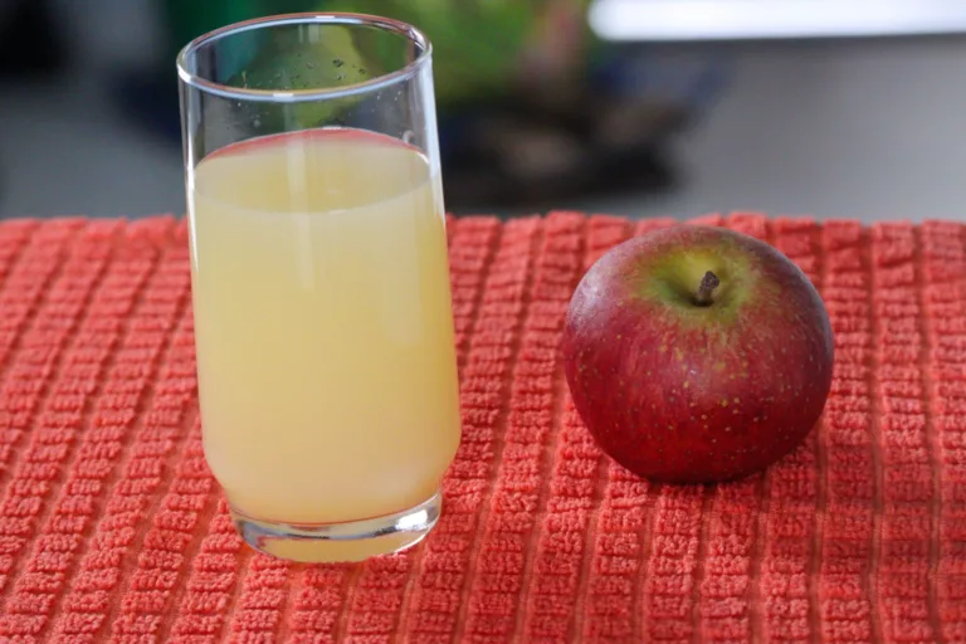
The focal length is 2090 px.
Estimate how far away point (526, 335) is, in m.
0.663
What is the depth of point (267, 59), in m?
0.556
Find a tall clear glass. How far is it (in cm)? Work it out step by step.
Location: (321, 282)
Edge pixels: (302, 14), (340, 557)
Size in the image = sqrt((340 - 302)^2 + (557 - 14)^2) = 544 px
Real size: about 14.1 cm
Depth = focal length * real size / size in the image = 2090 * 14.1 / 544 = 54.2 cm
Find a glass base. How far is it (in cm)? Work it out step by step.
Location: (341, 535)
Edge pixels: (245, 542), (434, 525)
Size in the image = sqrt((434 - 245)^2 + (542 - 525)^2) = 190 px
Real size: about 5.1 cm
Depth = focal length * real size / size in the image = 2090 * 5.1 / 190 = 56.1 cm
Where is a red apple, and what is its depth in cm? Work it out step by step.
Location: (697, 354)
Edge pixels: (564, 333), (830, 376)
Size in the image = sqrt((830 - 564)^2 + (376 - 333)^2) = 269 px
Real size: about 7.5 cm
Depth = focal length * real size / size in the image = 2090 * 7.5 / 269 = 58.3 cm
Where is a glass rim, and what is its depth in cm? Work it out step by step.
Location: (310, 92)
Edge pixels: (179, 67), (430, 49)
Size in the image = sqrt((430 - 179)^2 + (67 - 49)^2) = 252 px
Real size: about 6.4 cm
Depth = focal length * real size / size in the image = 2090 * 6.4 / 252 = 53.1 cm
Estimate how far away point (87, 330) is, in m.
0.670
